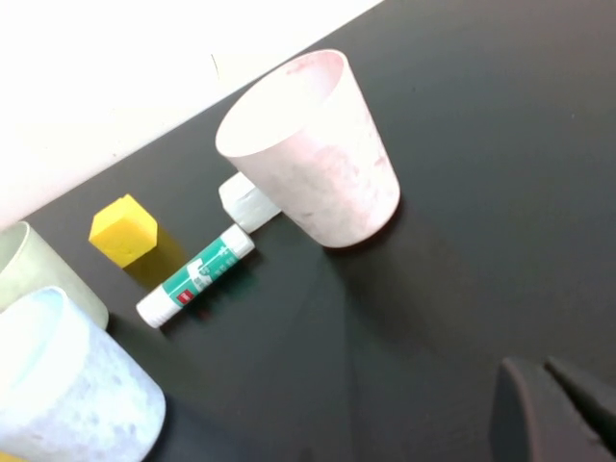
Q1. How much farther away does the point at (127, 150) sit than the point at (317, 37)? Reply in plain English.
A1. About 4in.

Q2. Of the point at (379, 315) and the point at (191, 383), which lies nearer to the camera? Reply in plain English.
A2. Closer: the point at (379, 315)

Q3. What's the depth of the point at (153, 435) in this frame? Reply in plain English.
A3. About 11in.

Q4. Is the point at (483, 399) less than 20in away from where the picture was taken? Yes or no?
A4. Yes.

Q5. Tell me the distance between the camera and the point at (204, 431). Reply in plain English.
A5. Around 10in.

